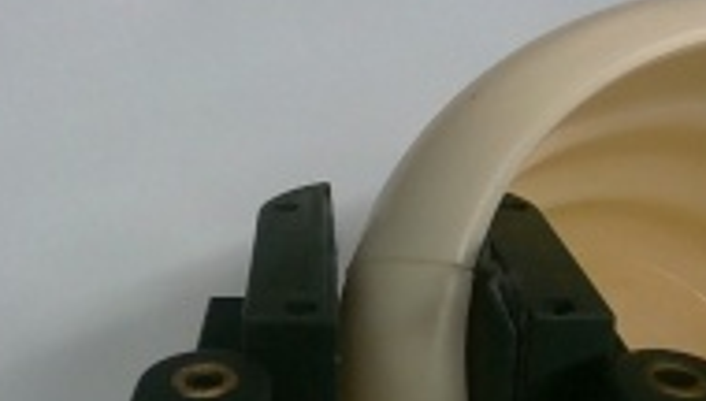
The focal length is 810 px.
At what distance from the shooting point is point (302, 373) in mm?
77

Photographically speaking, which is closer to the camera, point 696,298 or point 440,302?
point 440,302

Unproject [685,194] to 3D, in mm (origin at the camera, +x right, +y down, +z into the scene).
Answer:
(60, -1, 150)

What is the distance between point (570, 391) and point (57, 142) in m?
0.185

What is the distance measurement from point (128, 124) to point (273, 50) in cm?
5.0

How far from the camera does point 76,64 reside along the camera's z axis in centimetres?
24.1

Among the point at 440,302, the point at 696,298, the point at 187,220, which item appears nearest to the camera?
the point at 440,302

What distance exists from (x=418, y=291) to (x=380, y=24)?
0.179m

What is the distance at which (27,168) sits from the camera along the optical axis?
221 mm

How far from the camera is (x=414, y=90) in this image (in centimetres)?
24.2

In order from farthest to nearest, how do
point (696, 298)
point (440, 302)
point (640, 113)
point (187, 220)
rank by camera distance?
point (187, 220), point (696, 298), point (640, 113), point (440, 302)

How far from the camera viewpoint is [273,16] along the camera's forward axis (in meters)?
0.255

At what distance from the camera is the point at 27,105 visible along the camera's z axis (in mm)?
233

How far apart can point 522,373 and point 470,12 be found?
199 mm

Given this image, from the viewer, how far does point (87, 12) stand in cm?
25.3

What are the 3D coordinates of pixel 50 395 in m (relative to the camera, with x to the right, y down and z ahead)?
(-0.072, 0.047, 0.188)

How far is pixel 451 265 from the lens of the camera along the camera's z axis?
8.8cm

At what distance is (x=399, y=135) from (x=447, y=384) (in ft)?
0.503

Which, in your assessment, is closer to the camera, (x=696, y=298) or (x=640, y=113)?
(x=640, y=113)

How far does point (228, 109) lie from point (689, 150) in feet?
0.447

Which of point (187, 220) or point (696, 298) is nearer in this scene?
point (696, 298)

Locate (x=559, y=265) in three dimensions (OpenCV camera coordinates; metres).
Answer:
(0.021, 0.007, 0.085)

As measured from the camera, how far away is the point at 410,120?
23.6cm
